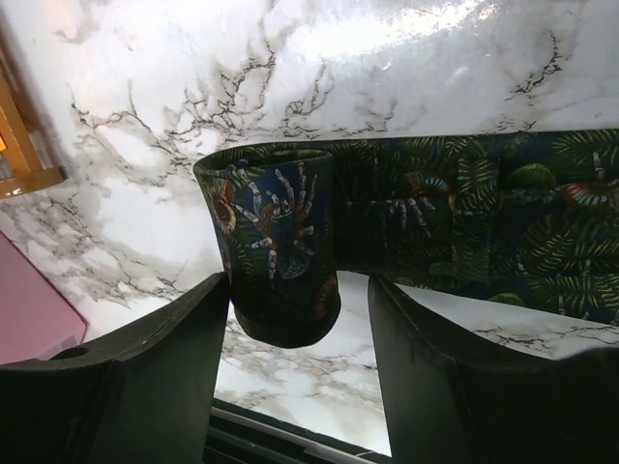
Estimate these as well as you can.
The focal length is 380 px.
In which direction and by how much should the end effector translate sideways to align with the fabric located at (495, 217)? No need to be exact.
It's 0.07 m right.
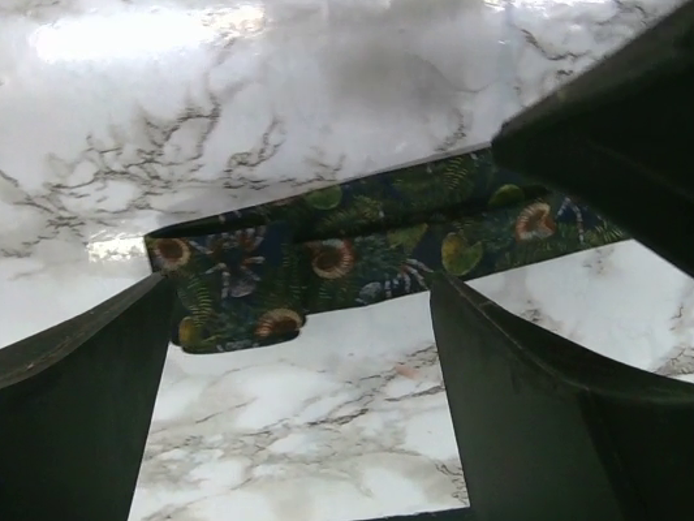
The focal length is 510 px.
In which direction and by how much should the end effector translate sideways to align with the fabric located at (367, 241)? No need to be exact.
It's 0.03 m right.
